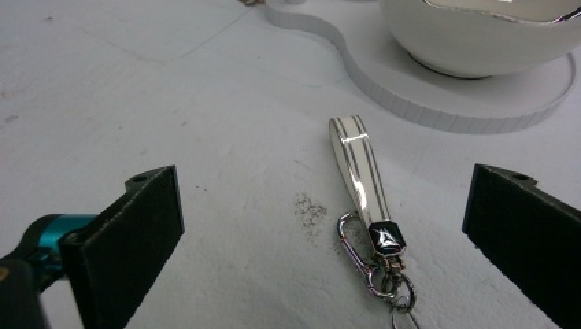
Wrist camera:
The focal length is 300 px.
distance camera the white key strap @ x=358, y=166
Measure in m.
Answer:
0.159 meters.
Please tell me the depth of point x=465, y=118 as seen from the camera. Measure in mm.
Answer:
186 millimeters.
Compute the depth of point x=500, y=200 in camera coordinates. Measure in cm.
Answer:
8.1 centimeters.
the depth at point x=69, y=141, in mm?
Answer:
196 millimeters.
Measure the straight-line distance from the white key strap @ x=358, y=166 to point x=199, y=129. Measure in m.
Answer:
0.109 meters.
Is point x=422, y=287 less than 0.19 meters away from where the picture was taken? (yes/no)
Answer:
Yes.
